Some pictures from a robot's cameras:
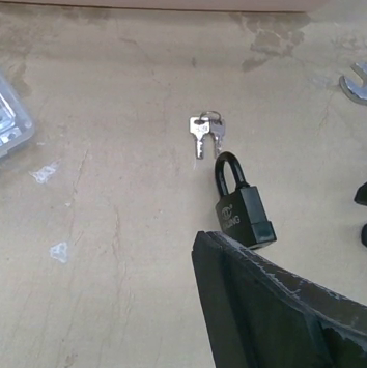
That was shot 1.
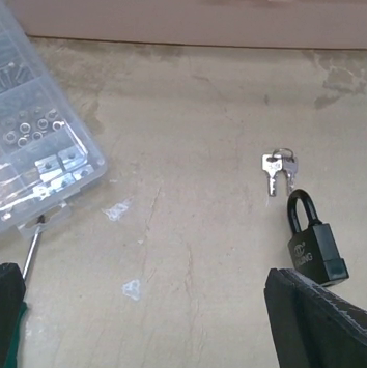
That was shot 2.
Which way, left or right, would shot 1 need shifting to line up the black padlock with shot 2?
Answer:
right
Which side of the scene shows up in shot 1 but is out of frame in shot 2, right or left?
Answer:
right
